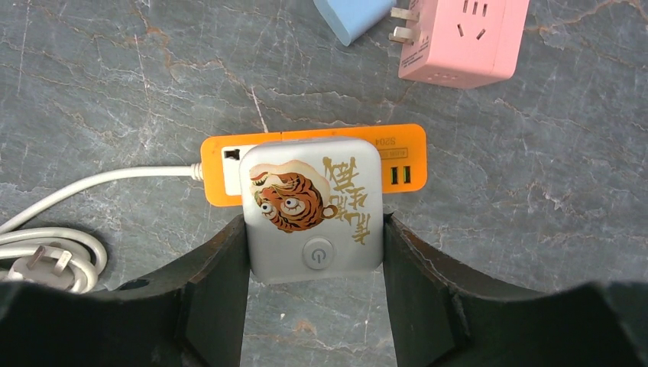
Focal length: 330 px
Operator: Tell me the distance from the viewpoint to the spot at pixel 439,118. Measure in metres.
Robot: 0.268 metres.
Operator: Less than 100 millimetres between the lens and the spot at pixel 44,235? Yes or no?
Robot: No.
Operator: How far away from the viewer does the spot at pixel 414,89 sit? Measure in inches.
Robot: 10.3 inches.
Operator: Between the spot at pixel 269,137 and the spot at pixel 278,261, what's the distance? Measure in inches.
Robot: 4.4 inches.
